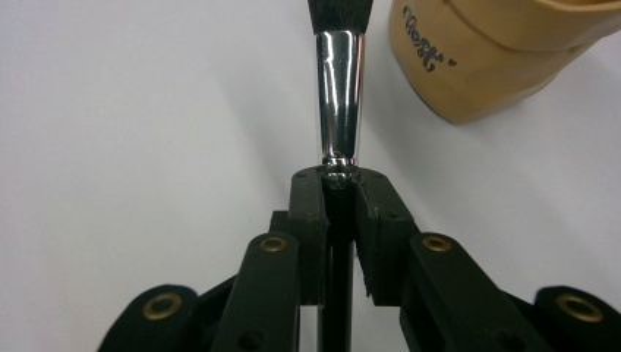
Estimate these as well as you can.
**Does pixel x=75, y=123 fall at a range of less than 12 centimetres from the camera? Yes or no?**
No

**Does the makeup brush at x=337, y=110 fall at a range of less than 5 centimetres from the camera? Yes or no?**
No

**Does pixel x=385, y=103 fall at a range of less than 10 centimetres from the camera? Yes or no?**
No

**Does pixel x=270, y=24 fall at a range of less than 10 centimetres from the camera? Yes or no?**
No

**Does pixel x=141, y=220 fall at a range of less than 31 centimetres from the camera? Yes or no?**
Yes

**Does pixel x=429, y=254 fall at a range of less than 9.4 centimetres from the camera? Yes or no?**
Yes

